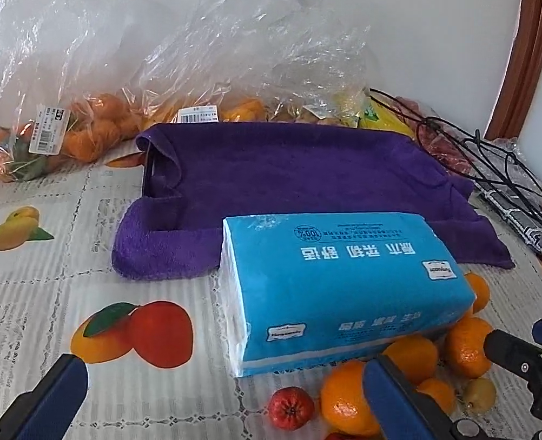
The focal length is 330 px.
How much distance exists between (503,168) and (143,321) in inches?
21.77

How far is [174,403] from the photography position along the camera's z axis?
163 millimetres

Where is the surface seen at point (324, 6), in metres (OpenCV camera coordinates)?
(0.091, -0.326, 0.427)

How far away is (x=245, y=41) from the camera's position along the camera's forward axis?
1.233 ft

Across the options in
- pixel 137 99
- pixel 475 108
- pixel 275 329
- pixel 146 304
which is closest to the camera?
pixel 275 329

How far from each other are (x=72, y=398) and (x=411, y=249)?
0.202 m

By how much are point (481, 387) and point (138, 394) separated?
22.3 centimetres

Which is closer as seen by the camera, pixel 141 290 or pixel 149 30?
pixel 141 290

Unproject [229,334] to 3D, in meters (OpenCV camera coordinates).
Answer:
(-0.024, 0.068, 0.189)

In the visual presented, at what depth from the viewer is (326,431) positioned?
0.530ft

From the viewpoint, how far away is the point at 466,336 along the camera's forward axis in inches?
7.45

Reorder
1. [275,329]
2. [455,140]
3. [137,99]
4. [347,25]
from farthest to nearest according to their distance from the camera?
[455,140] → [347,25] → [137,99] → [275,329]

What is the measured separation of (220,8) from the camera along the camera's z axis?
1.082 ft

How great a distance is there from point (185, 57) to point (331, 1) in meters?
0.257

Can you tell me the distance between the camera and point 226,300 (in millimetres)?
200

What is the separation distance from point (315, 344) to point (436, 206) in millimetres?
265

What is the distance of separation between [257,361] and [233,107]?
31.9 centimetres

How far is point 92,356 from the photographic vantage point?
175 mm

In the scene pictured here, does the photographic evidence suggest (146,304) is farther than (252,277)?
Yes

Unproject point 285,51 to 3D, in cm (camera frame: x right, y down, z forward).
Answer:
(2.5, -22.5, 40.5)

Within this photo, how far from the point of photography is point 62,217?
27.4 cm

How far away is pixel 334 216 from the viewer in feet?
0.721
